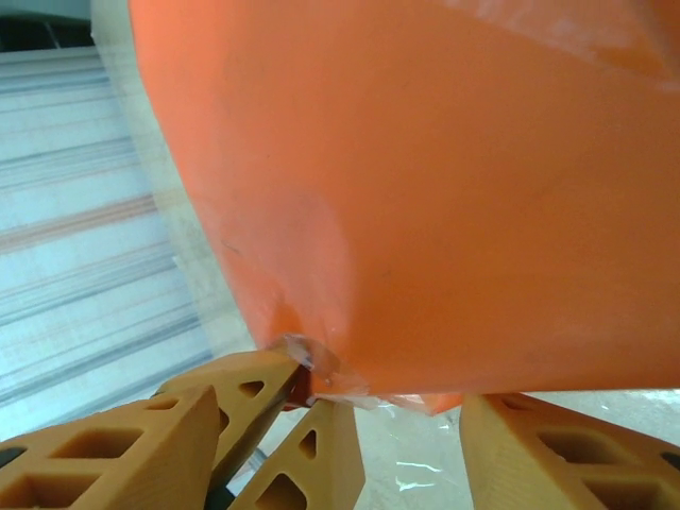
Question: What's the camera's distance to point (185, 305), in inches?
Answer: 29.7 in

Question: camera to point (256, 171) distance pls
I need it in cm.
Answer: 9.4 cm

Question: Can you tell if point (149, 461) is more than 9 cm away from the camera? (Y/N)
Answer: N

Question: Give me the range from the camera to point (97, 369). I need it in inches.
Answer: 26.8 in

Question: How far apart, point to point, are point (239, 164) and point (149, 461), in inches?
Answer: 2.6 in

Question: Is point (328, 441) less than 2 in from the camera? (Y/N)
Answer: N

